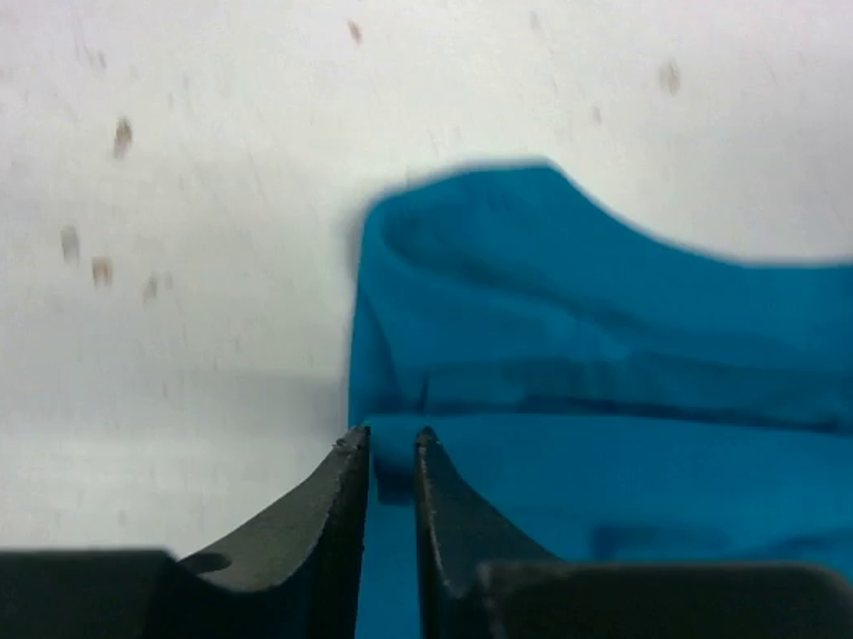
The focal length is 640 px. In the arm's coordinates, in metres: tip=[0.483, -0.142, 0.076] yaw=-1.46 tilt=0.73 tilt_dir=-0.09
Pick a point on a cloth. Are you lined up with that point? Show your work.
Cloth: pixel (651, 401)
Where the gripper would land, going straight down: (365, 429)
Gap right in the picture ~ 0.092 m
Gap up in the picture ~ 0.006 m
Picture right, in the arm's axes = (cos(yaw), sin(yaw)) = (cos(-1.46), sin(-1.46)) = (0.111, -0.994)
Picture up, in the arm's axes = (-sin(yaw), cos(yaw)) = (0.994, 0.111)
Move = gap right * picture right + gap up * picture up = 0.092 * (0.111, -0.994) + 0.006 * (0.994, 0.111) = (0.016, -0.091) m
Goal = tip + move = (0.483, -0.142) + (0.016, -0.091) = (0.499, -0.233) m
Distance to move = sqrt(0.016**2 + (-0.091)**2) = 0.092 m
Lined up (within 0.02 m)? 0.092 >= 0.02, so no
